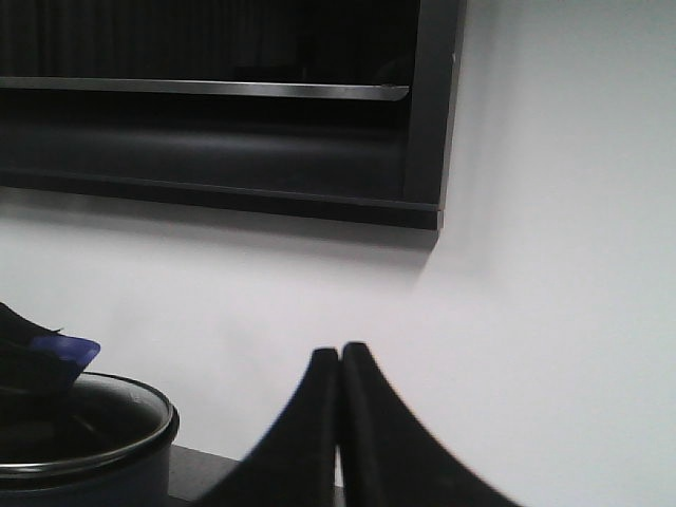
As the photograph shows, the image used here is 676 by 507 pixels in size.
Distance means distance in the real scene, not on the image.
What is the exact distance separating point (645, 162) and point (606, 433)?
0.269 m

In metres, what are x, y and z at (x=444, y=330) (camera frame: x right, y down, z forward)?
(0.110, 0.094, 0.558)

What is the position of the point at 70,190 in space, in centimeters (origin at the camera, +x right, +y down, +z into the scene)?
(-32.0, -6.1, 61.4)

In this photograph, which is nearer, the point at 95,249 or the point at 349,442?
the point at 349,442

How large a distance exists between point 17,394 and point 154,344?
0.294 m

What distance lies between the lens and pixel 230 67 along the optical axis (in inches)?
22.71

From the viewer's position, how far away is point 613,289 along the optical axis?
512 mm

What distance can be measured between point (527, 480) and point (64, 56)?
727 mm

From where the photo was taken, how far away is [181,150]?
0.595 meters

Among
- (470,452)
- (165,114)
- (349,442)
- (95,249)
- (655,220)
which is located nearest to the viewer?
(349,442)

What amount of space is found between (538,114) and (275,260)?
1.059ft

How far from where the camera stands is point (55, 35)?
0.650 metres

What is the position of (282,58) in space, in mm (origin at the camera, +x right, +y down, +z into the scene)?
(-64, -197, 555)

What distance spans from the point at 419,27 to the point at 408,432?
459 mm

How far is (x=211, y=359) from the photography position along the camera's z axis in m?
0.637

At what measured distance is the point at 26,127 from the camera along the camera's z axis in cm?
66.6

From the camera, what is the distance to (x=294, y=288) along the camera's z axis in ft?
1.970

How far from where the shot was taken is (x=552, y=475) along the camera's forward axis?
535 millimetres

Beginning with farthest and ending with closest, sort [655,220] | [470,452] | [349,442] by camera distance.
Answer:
[470,452] > [655,220] > [349,442]

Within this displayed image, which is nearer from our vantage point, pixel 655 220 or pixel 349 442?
pixel 349 442

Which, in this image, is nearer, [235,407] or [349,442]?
[349,442]

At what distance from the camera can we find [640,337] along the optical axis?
50.8cm

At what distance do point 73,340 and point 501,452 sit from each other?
426mm
